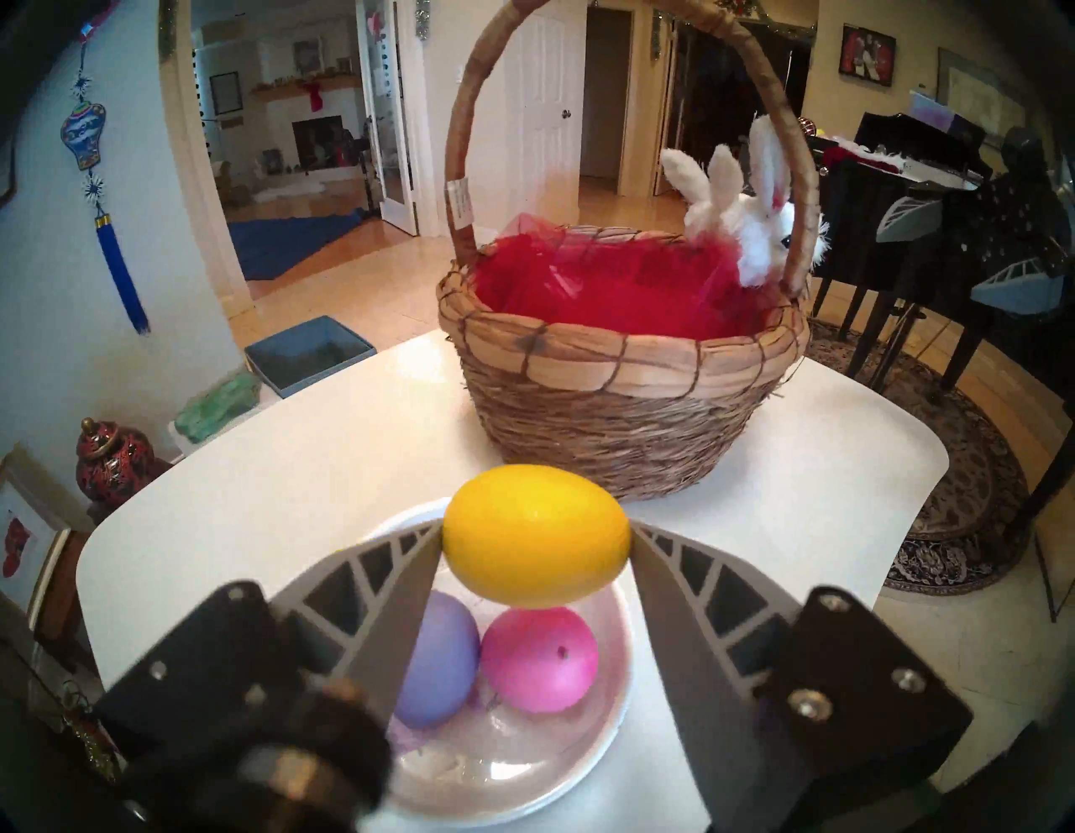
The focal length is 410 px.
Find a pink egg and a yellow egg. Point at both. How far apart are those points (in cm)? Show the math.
Pink egg: at (539, 655), depth ≈ 14.0 cm
Yellow egg: at (535, 536), depth ≈ 10.2 cm
Difference across the image ≈ 5.5 cm
Depth difference = 14.0 - 10.2 = 3.8 cm
Total distance = sqrt(difference across the image^2 + depth difference^2) = sqrt(5.5^2 + 3.8^2) = 6.7 cm
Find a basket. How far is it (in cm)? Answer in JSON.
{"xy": [640, 415], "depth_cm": 20.6}
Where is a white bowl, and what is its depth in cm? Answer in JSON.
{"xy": [498, 762], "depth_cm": 15.1}
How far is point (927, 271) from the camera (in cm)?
75.7
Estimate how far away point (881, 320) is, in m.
1.32
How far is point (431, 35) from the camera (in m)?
2.38
